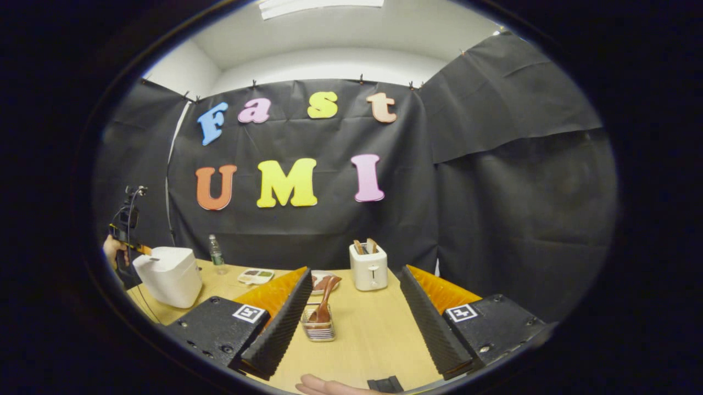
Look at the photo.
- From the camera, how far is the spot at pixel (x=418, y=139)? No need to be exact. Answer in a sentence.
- Its depth is about 104 cm.
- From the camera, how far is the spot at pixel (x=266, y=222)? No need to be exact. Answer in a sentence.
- Its depth is about 90 cm.
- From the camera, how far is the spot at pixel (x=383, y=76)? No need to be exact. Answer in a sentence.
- Its depth is about 113 cm.
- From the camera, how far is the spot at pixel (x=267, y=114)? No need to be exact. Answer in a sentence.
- Its depth is about 92 cm.
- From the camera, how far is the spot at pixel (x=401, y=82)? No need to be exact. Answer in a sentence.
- Its depth is about 114 cm.
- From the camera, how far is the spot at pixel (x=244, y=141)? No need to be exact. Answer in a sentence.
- Its depth is about 90 cm.
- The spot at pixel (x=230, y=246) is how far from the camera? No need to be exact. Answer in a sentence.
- It's about 83 cm away.
